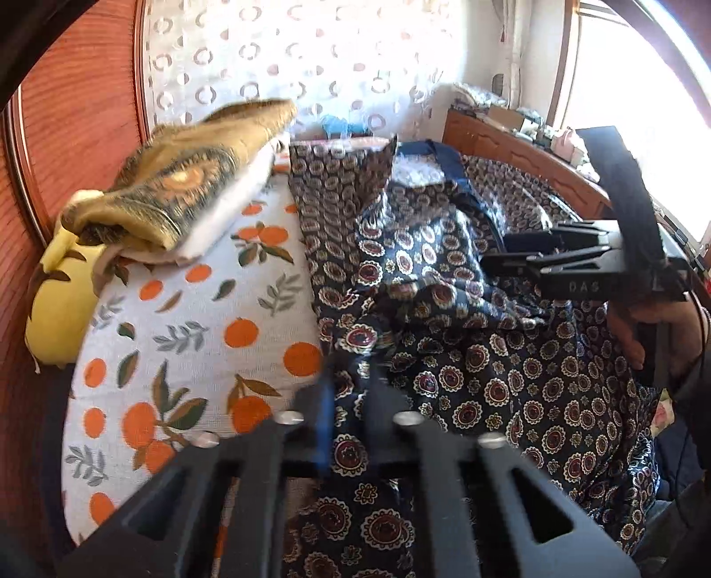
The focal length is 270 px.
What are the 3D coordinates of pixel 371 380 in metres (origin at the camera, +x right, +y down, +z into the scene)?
(0.009, 0.033, 0.107)

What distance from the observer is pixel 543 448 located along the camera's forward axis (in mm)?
98

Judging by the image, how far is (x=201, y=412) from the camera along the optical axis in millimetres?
112

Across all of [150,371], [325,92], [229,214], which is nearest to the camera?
[150,371]

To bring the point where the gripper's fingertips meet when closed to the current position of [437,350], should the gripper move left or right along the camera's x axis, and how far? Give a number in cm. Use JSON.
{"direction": "right", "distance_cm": 4.7}

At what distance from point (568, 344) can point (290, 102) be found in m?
0.400

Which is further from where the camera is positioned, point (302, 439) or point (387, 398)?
point (387, 398)

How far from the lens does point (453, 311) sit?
0.130 m

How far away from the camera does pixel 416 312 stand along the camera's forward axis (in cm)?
13.1

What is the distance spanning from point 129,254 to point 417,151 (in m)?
0.421

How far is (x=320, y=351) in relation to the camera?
144 mm

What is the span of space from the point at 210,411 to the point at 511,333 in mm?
169

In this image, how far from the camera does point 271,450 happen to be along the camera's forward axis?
6.3cm

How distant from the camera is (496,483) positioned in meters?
0.048

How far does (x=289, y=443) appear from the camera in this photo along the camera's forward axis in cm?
6.9

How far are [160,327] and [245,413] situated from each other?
0.080 m

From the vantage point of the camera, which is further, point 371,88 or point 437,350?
point 371,88

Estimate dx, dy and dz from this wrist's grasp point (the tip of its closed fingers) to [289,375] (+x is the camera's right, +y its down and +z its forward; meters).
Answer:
(-0.029, 0.004, 0.002)

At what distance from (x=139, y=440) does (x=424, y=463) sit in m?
0.132

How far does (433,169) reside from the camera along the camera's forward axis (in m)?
0.352

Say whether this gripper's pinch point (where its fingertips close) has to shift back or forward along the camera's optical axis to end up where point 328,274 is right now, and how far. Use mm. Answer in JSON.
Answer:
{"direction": "forward", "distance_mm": 45}

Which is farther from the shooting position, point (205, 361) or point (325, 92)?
point (325, 92)

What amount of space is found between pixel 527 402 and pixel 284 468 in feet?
0.419

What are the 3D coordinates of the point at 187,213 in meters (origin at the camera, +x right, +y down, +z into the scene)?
(-0.111, -0.058, 0.161)

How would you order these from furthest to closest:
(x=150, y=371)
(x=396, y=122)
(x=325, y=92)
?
(x=396, y=122), (x=325, y=92), (x=150, y=371)

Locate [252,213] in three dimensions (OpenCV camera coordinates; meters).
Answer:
(-0.086, -0.076, 0.230)

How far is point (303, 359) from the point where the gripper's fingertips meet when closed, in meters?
0.025
